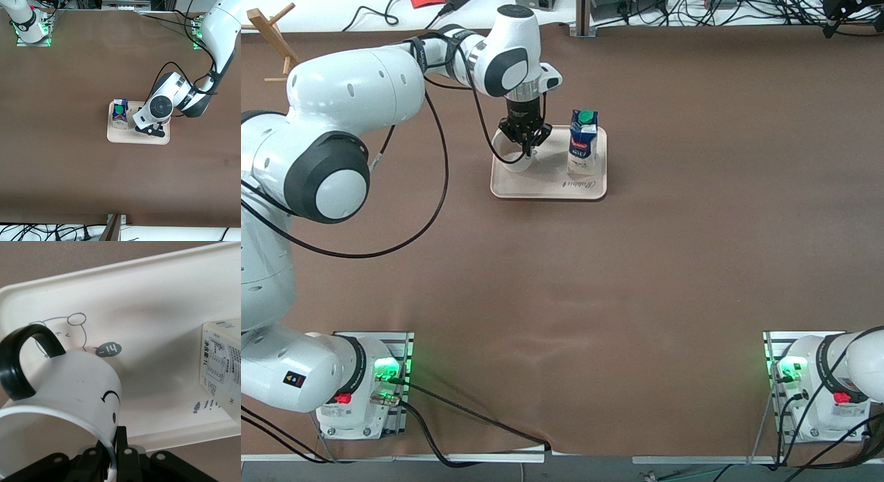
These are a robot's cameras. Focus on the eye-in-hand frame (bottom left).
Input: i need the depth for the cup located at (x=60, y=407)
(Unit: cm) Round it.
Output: Estimated at 12 centimeters.
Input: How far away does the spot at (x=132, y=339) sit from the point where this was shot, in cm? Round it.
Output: Approximately 20 centimeters.
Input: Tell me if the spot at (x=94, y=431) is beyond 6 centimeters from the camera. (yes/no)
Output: yes
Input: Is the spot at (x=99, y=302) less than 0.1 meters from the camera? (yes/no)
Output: no
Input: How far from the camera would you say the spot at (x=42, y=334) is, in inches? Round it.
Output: Looks like 6 inches.
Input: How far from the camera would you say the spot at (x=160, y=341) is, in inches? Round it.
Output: Approximately 8 inches.
